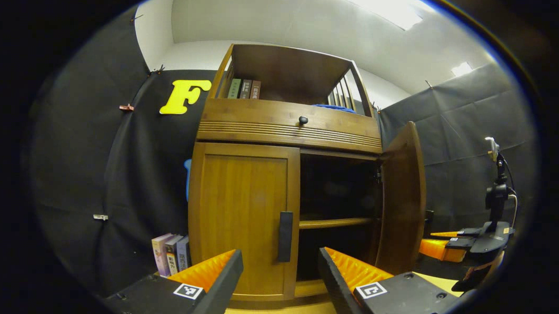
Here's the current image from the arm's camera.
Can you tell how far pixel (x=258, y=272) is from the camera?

Approximately 342 mm

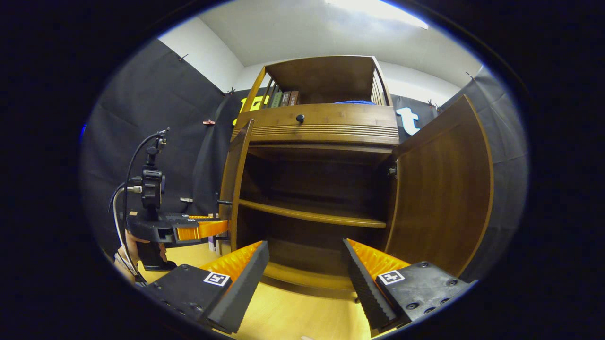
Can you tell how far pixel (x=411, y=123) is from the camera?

Approximately 857 mm

